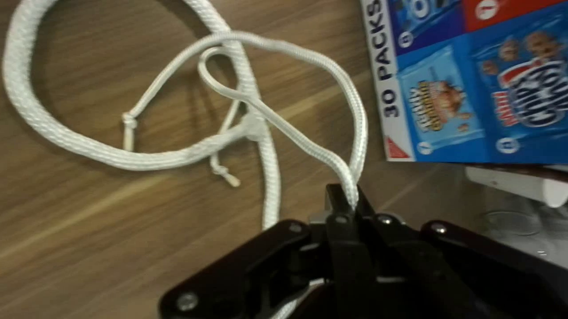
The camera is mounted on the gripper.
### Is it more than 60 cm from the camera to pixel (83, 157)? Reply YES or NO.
NO

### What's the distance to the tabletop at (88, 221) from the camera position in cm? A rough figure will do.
approx. 25 cm

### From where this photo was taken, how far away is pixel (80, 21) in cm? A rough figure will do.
approx. 24 cm

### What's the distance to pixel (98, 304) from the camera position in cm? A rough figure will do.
approx. 26 cm

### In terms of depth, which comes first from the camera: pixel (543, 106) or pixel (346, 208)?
pixel (346, 208)

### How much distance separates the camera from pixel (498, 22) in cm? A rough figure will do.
approx. 26 cm

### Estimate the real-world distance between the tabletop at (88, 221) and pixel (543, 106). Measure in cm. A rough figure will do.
approx. 36 cm

